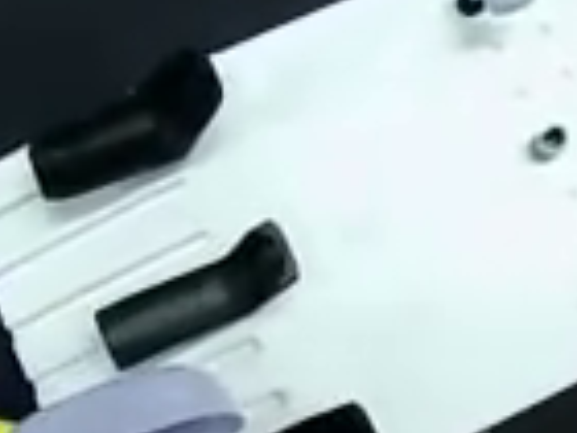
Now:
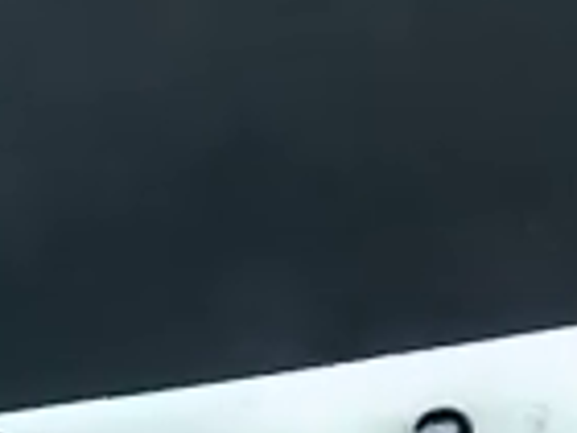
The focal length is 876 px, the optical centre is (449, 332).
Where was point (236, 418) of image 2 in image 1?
[332, 28]
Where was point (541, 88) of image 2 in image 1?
out of view
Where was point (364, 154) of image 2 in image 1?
out of view
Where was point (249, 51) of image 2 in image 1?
out of view
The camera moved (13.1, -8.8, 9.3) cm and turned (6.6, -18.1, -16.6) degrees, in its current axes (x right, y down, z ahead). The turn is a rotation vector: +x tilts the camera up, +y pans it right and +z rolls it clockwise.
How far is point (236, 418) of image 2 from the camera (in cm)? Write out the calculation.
Same point in image 1: (332, 28)
Lens distortion: too large to triangulate
Estimated depth ≈ 20.5 cm
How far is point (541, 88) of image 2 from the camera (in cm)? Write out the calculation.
Same point in image 1: out of view, so can't triangulate
Estimated depth ≈ 21.4 cm
